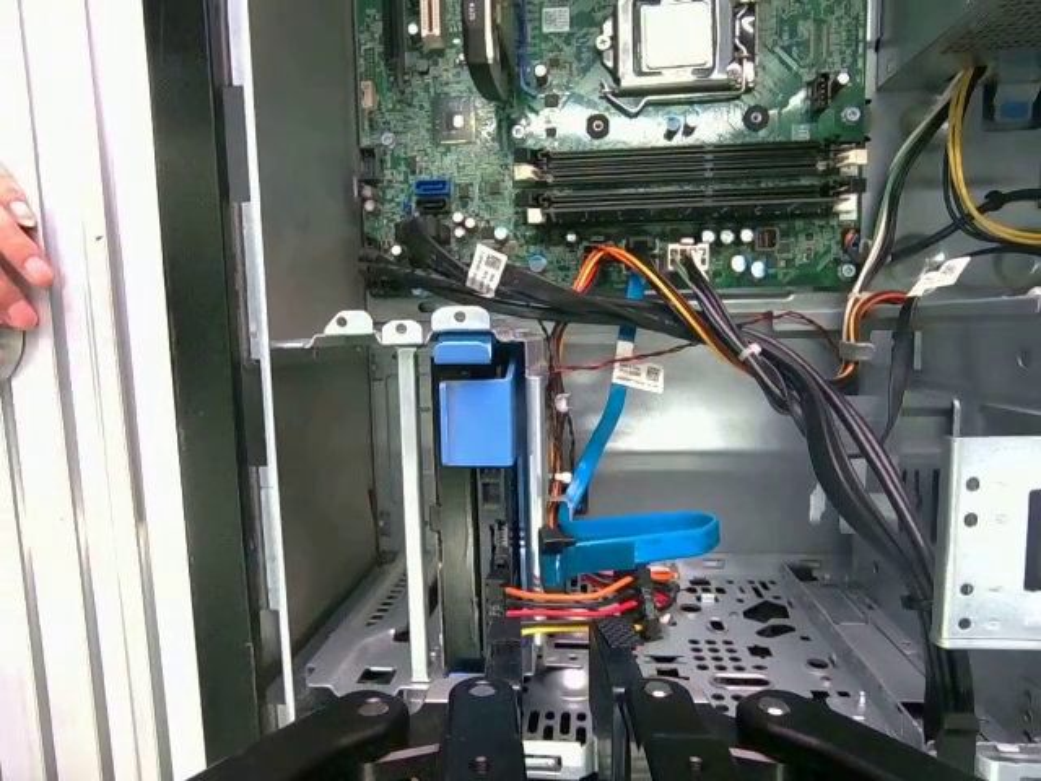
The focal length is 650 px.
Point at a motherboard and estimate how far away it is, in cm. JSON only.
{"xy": [674, 130], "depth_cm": 30.7}
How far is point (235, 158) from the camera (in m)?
0.18
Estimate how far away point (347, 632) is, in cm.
24.9
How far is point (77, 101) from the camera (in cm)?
36.1
